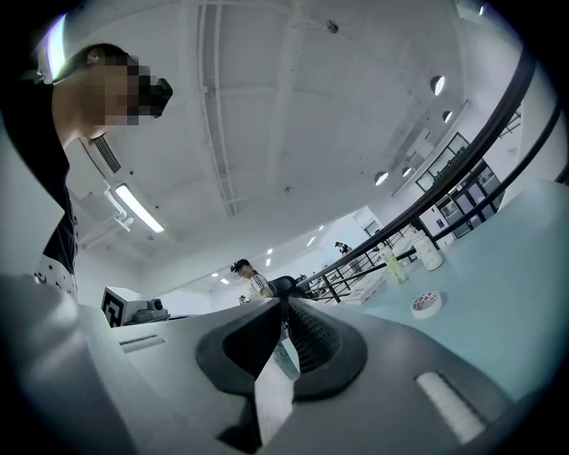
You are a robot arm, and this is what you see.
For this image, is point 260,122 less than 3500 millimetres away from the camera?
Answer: yep
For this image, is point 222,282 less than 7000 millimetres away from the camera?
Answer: yep
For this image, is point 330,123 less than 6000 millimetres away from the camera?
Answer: yep
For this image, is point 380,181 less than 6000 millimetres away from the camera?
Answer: yep
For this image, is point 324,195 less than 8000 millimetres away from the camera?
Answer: yep
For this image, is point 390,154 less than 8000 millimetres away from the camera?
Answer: yep
